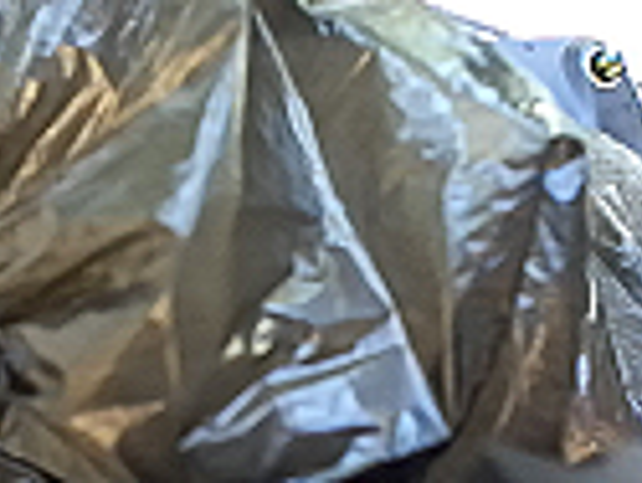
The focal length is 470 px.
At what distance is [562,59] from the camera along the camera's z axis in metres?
0.568

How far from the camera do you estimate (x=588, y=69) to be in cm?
55.4

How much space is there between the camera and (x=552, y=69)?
0.532 metres

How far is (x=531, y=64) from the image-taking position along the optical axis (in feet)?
1.705

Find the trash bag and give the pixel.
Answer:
[305,244]
